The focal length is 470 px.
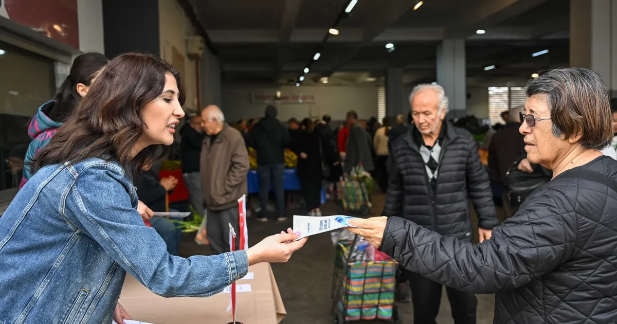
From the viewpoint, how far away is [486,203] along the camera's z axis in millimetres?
2799

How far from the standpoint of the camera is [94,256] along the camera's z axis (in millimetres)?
1134

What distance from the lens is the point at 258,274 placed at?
2158mm

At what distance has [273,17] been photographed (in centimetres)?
1192

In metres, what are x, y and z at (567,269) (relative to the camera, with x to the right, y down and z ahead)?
(0.71, 0.30, 1.29)

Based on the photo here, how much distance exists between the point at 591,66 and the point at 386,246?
6850 mm

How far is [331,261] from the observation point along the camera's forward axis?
17.3 feet

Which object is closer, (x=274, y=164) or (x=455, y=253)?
(x=455, y=253)

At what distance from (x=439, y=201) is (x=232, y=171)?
6.99 ft

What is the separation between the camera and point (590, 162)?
1350mm

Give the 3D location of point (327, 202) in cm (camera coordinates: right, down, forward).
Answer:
(38, 81, 934)

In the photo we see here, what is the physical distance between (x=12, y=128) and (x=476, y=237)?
5.07m

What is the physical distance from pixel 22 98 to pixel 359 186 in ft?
17.6

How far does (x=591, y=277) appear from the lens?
1.28m

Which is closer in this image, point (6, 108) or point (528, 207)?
point (528, 207)

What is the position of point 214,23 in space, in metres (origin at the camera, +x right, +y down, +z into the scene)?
(-2.49, -3.67, 12.44)

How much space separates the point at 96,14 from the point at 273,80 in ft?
60.2

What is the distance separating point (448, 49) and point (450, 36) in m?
0.38

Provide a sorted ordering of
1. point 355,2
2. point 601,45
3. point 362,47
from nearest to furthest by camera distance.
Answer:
point 601,45 < point 355,2 < point 362,47

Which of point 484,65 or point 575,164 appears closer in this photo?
point 575,164

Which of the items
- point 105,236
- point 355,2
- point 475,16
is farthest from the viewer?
point 475,16

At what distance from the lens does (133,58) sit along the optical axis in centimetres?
122

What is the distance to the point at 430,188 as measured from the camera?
272 centimetres
